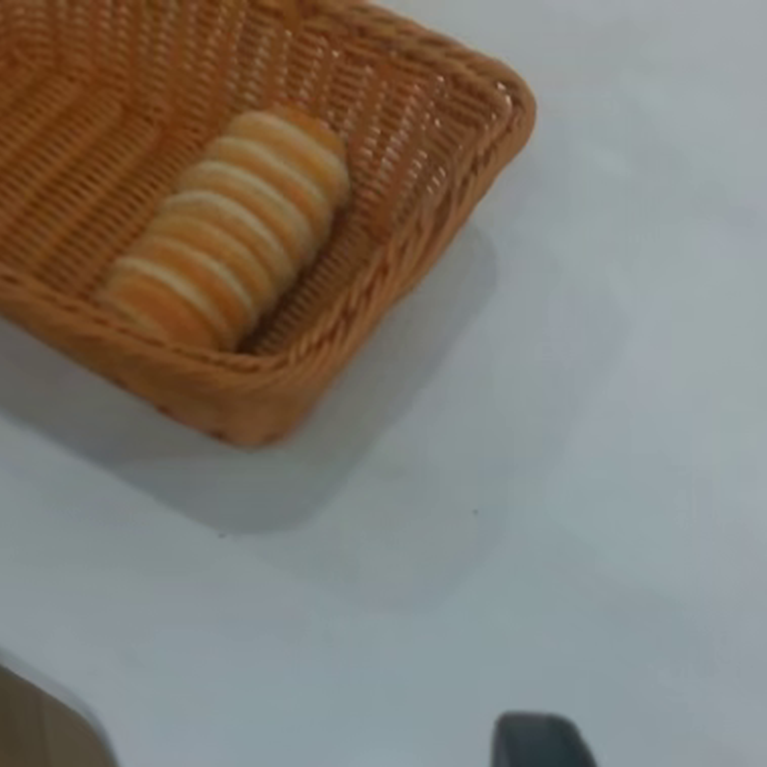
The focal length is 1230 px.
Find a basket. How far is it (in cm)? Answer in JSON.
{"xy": [3, 140], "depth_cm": 57.5}
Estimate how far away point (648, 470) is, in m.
0.504
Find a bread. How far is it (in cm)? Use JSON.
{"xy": [245, 221], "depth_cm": 49.0}
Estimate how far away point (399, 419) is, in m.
0.510
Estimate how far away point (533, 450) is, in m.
0.506
